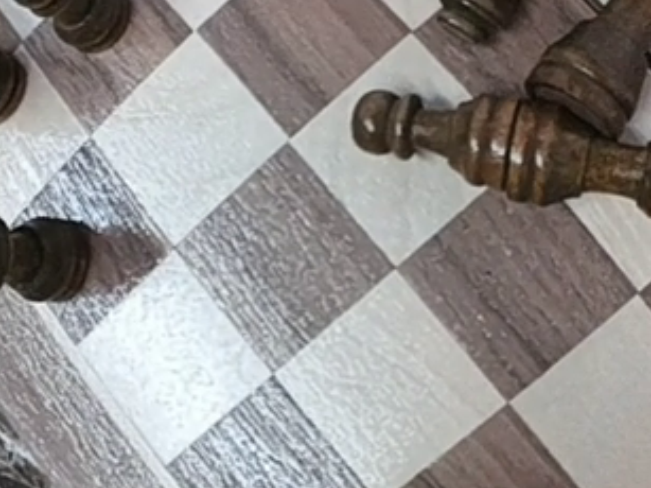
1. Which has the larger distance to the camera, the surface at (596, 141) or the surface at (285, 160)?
the surface at (285, 160)
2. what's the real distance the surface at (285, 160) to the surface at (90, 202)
about 4.2 centimetres
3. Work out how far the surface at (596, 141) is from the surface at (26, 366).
about 11.9 centimetres
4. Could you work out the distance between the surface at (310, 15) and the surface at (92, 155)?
about 5.2 centimetres
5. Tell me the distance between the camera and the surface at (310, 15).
about 13.3 centimetres
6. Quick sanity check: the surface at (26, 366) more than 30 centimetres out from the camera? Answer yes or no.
no
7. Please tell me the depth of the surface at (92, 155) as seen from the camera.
about 14.3 centimetres
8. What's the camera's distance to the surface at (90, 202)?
about 14.2 centimetres
